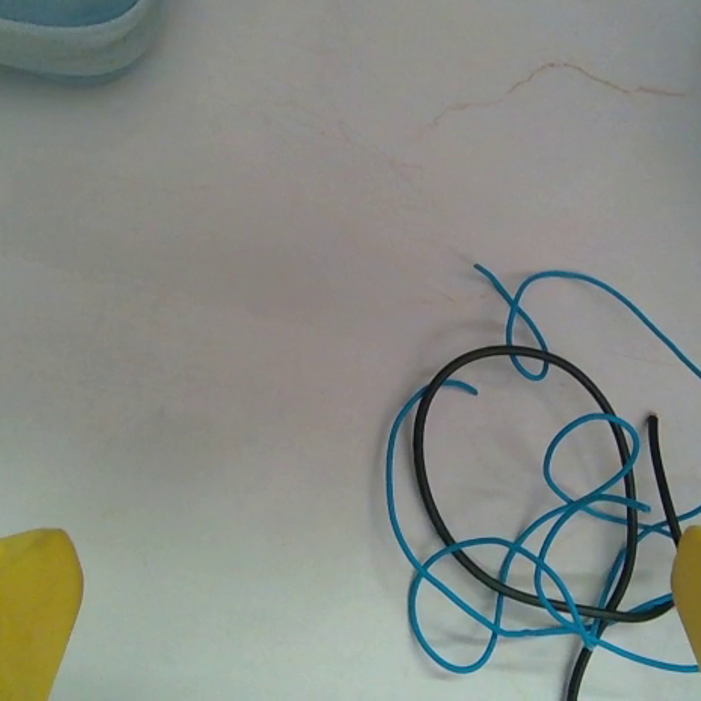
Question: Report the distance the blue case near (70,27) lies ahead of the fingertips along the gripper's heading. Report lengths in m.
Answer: 0.096 metres

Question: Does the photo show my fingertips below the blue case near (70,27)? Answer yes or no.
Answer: yes

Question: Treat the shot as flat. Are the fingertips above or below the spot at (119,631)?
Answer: above

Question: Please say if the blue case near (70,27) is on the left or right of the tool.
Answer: left

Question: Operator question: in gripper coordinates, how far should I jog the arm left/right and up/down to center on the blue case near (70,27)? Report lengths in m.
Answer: left by 0.076 metres; up by 0.078 metres

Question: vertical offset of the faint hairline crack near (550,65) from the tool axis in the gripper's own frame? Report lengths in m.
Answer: up by 0.068 metres

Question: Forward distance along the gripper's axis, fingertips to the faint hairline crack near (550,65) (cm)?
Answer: 19.1 centimetres

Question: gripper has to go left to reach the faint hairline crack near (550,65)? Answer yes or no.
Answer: no

